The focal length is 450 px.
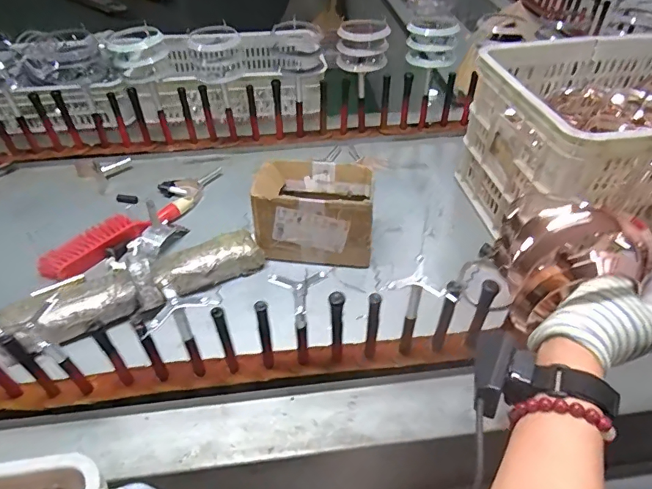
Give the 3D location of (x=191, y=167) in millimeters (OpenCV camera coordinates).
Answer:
(-316, -182, 1070)

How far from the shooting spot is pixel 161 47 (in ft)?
3.166

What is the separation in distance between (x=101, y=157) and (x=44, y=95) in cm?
21.4

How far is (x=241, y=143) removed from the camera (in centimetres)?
109.2

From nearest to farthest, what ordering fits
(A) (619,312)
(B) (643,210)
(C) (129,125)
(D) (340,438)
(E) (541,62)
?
1. (A) (619,312)
2. (D) (340,438)
3. (B) (643,210)
4. (E) (541,62)
5. (C) (129,125)

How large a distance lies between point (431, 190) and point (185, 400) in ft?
2.146

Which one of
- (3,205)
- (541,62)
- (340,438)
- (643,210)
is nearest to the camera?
(340,438)

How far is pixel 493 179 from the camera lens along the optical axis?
864mm

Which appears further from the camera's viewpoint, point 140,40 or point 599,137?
point 140,40

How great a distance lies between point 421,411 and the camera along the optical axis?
2.064 ft

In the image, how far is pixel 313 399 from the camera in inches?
25.36

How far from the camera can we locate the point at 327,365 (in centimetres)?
66.1

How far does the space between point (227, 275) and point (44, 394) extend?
1.026ft

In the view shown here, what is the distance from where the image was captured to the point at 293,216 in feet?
2.521

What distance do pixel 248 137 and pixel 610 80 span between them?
800 millimetres

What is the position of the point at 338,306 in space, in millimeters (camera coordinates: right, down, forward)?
(16, 79, 576)

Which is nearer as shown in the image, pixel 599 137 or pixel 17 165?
pixel 599 137

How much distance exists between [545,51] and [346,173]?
46.9cm

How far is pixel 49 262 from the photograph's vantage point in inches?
31.30

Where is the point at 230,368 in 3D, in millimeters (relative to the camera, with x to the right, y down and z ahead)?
(-138, 179, 653)

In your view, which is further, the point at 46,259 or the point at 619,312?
the point at 46,259

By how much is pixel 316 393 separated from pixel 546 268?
38.3 cm

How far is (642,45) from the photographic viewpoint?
0.908 m
